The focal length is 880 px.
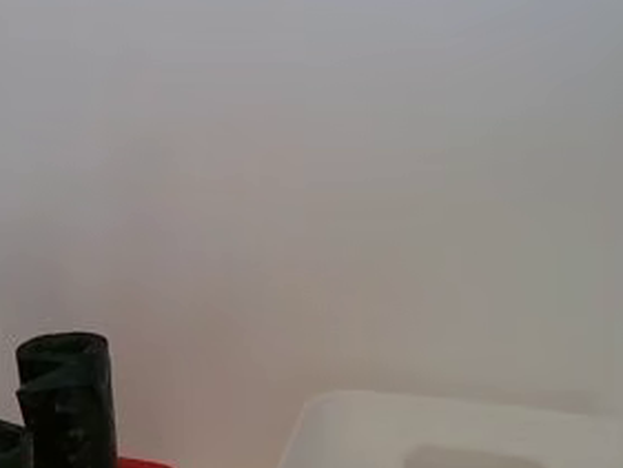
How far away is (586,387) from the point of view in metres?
0.55

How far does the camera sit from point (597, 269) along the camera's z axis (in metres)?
0.53

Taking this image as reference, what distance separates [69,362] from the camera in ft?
1.34

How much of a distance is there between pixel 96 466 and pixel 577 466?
0.26 meters

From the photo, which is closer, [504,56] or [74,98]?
[504,56]

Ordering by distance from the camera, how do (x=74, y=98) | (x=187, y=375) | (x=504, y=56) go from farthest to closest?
(x=187, y=375) → (x=74, y=98) → (x=504, y=56)

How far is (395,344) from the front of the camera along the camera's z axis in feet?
1.84

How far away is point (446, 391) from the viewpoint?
22.19 inches

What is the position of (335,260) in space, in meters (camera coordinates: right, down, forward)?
(0.014, 0.017, 0.552)

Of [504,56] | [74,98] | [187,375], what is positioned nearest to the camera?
[504,56]

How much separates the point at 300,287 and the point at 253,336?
0.05 m

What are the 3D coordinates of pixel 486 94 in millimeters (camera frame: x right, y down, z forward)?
(93, -75, 518)

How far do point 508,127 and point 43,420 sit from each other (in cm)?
30.1

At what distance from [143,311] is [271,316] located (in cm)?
8.7

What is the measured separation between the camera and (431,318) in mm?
554

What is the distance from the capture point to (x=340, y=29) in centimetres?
52.0

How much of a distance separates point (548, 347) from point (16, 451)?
0.34m

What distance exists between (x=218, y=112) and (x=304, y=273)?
11.3cm

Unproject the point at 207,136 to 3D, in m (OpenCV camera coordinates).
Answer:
(-0.065, -0.059, 0.543)

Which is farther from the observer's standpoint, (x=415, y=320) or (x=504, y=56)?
(x=415, y=320)

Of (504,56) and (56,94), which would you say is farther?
(56,94)

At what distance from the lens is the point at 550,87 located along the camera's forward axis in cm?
51.4

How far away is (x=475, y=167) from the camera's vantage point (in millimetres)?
529
